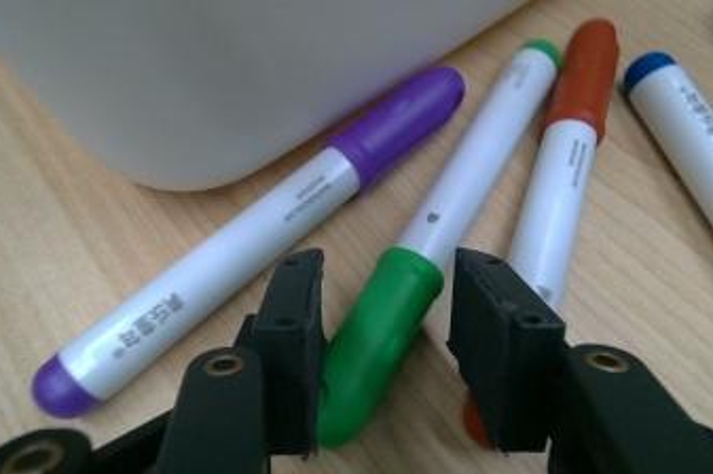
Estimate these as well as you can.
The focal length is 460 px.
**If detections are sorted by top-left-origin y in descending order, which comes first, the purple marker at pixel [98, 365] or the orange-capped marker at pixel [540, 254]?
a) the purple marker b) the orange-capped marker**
a

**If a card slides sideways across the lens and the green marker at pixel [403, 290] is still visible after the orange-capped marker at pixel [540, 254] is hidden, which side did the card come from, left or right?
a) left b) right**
b

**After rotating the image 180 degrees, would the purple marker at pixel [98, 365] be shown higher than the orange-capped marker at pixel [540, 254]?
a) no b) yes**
b

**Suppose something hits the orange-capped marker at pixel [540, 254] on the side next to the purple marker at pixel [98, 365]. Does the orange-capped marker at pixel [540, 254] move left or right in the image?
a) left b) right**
b

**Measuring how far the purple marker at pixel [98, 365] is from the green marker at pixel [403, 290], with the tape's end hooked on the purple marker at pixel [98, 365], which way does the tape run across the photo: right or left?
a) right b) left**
a

